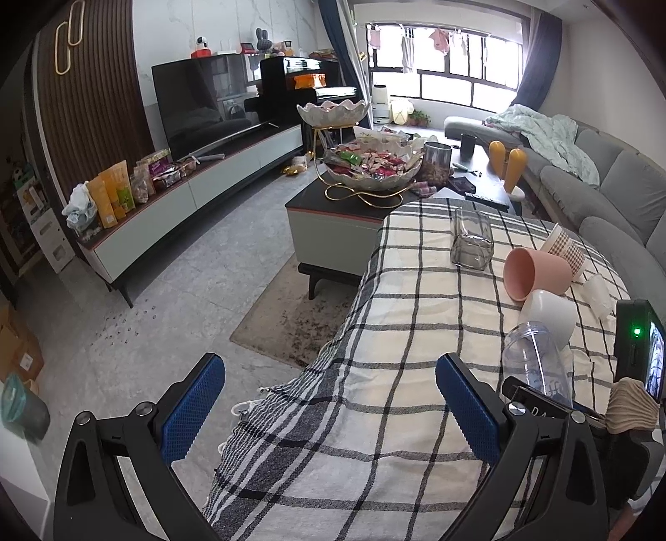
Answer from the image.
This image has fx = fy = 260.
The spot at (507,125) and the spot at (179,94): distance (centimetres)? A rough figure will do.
276 cm

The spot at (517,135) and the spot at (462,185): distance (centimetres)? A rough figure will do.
186 cm

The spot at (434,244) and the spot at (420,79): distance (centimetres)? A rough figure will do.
466 cm

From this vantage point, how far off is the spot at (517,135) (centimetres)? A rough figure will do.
160 cm

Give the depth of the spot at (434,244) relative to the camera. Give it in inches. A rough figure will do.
15 in

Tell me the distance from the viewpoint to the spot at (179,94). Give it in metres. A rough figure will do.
1.07 m

